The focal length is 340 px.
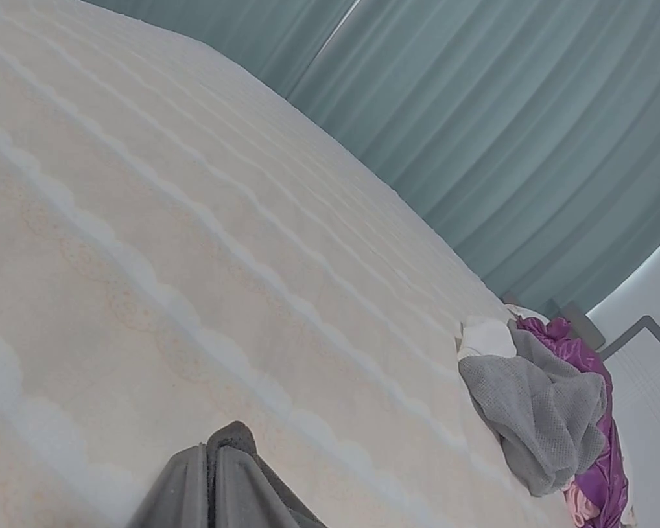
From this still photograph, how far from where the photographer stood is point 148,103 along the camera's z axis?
0.277 m

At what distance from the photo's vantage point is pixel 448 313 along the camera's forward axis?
18.78 inches

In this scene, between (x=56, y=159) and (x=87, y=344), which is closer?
(x=87, y=344)

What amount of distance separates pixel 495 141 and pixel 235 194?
4.650 feet

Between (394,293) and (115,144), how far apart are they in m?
0.290

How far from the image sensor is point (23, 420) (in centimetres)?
5.9

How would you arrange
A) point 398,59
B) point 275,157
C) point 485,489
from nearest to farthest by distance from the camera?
point 485,489, point 275,157, point 398,59

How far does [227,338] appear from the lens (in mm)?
143

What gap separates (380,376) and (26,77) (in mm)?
341

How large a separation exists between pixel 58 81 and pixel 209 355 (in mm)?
258

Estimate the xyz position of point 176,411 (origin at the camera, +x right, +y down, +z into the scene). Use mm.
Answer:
(-50, 51, 99)

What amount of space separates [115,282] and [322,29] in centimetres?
154.6

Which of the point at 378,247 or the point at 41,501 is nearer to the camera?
the point at 41,501

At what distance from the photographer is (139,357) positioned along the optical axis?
0.102 m

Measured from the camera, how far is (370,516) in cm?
13.2

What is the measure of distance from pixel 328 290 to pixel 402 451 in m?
0.119

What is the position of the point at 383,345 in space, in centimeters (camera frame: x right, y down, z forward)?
(4.1, 6.0, 25.5)

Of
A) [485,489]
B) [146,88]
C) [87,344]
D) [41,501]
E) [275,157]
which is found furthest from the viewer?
[275,157]

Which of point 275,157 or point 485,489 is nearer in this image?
point 485,489

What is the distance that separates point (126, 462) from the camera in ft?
0.246

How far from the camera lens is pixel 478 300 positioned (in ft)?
2.630

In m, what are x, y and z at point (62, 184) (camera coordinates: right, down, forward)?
(-0.128, -0.043, 0.128)

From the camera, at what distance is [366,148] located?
4.764 ft
